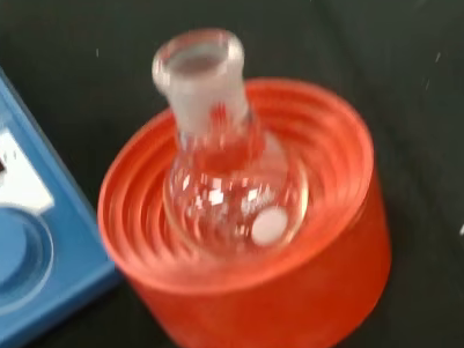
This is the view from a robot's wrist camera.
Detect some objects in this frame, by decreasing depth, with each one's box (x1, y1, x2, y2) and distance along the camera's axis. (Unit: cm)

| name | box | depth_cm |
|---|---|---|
| glass round-bottom flask | [153, 29, 309, 259] | 22.0 |
| white object | [251, 207, 288, 246] | 22.0 |

